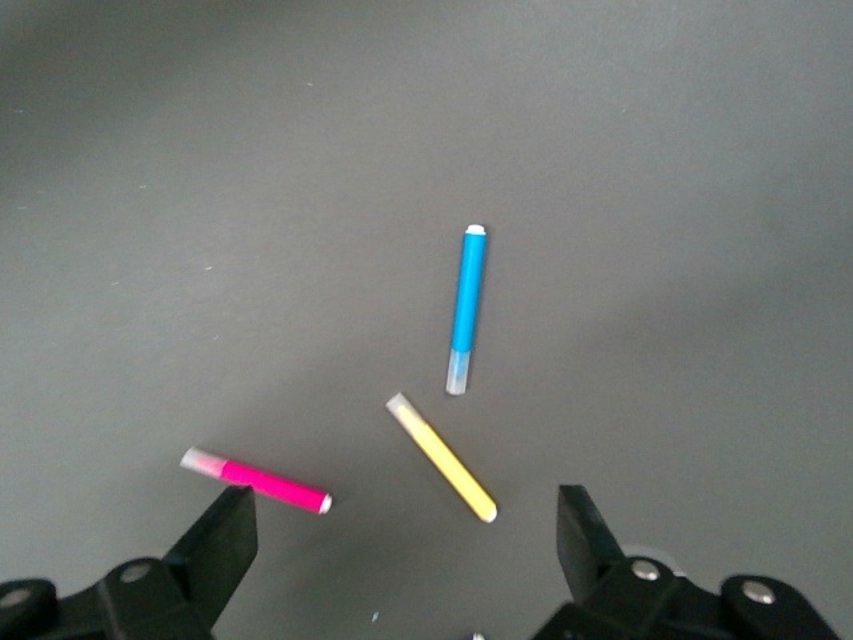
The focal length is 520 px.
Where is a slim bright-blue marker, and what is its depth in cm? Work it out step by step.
Location: (475, 234)
Endpoints: (455, 395), (477, 226)
Apparent size = sqrt((477 - 455)^2 + (395 - 226)^2) = 170 px
Real size ≈ 13.6 cm
Depth = focal length * real size / apparent size = 520 * 13.6 / 170 = 41.6 cm
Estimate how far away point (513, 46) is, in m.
0.371
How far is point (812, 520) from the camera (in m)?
0.419
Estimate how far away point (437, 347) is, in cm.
41.6
